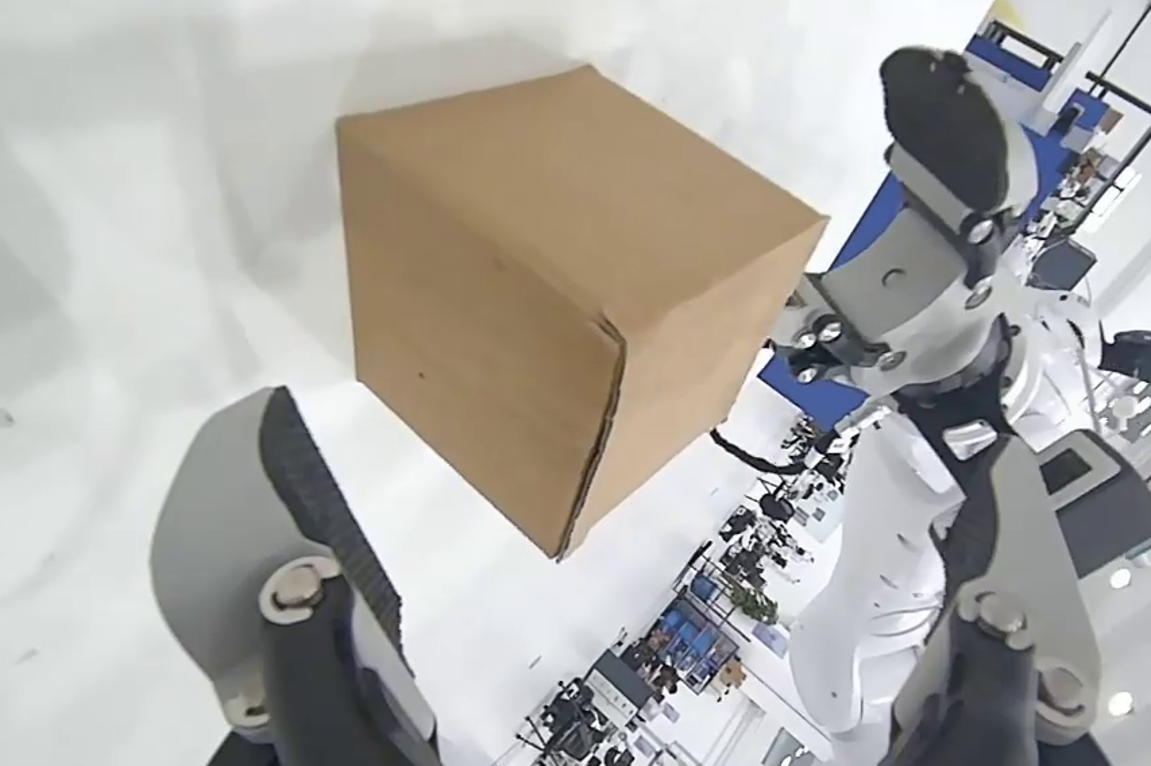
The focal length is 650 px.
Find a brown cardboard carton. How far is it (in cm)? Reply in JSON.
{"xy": [566, 279], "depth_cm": 11.5}
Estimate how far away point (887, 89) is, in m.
0.200
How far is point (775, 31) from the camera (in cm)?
24.6
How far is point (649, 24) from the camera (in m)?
0.186
